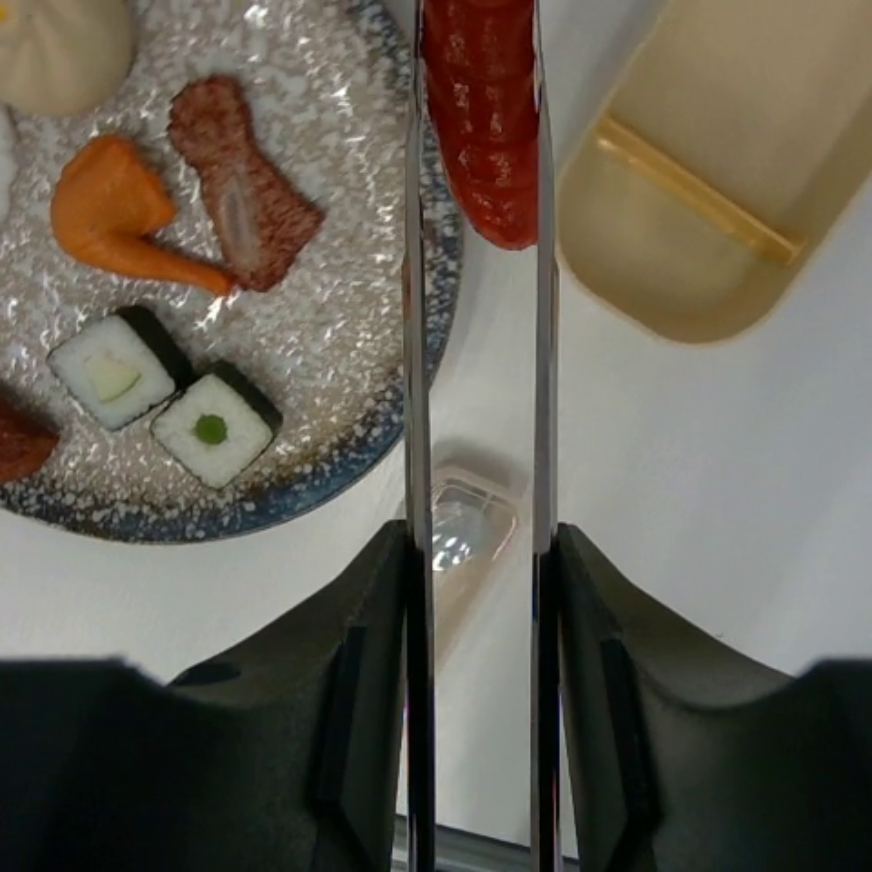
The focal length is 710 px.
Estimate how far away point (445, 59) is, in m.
0.175
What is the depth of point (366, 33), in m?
0.258
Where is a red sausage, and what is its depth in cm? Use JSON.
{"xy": [476, 40], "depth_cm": 17.3}
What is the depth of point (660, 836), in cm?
6.8
